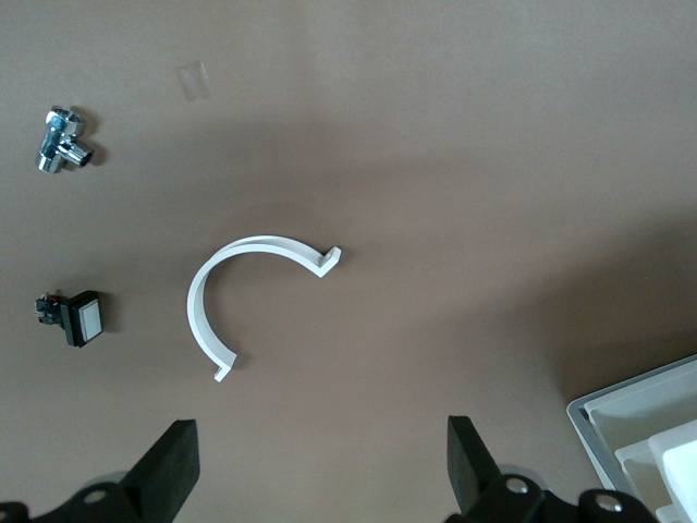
Which is at less depth: the surface at <382, 451> or the surface at <266, 213>? Answer: The surface at <266, 213>
nearer the camera? the surface at <158, 126> or the surface at <601, 390> Answer: The surface at <158, 126>
What's the length of the vector from the surface at <266, 213> to the surface at <402, 444>? Roughly is fine. Answer: 320 mm
Depth estimate for the surface at <235, 450>, please. Roughly is fine. Answer: 522 mm
What depth does the camera see the surface at <402, 444> at? Roughly is fine. Answer: 508 mm
At what distance from the camera does the surface at <560, 496> appear? Roughly is fine. Answer: 535 mm
